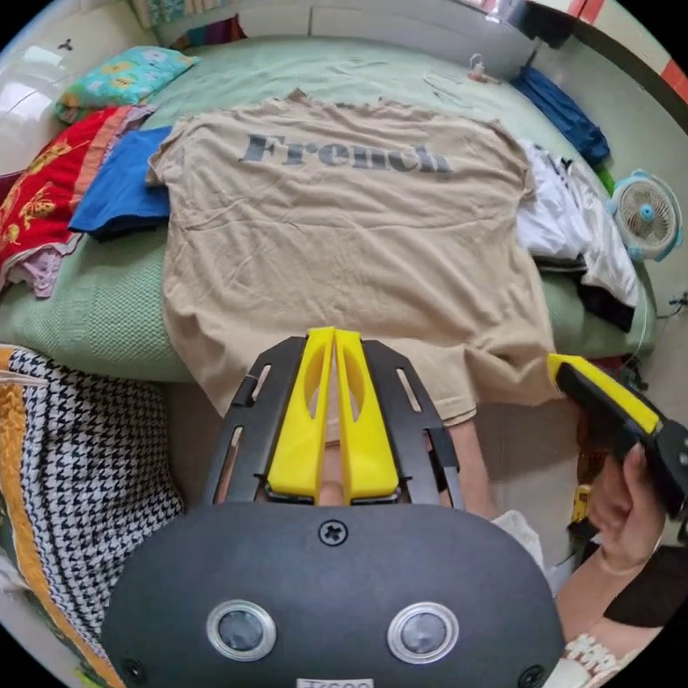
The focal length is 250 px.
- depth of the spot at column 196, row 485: 97.7 centimetres.
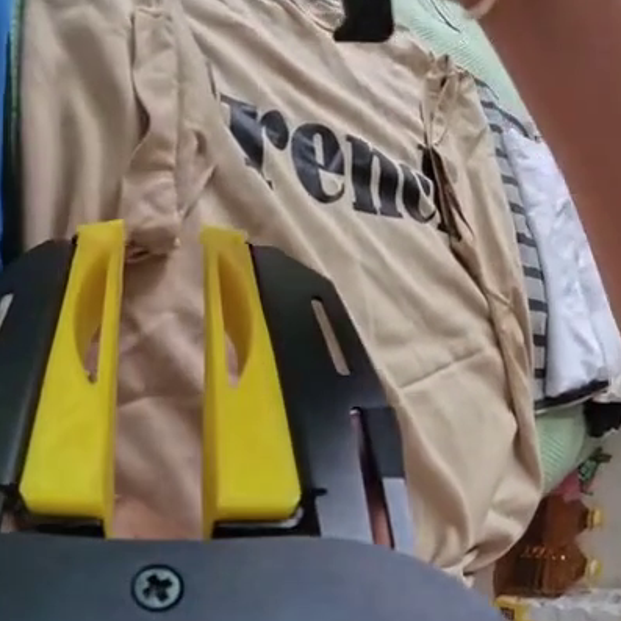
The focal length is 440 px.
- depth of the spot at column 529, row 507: 65.3 centimetres.
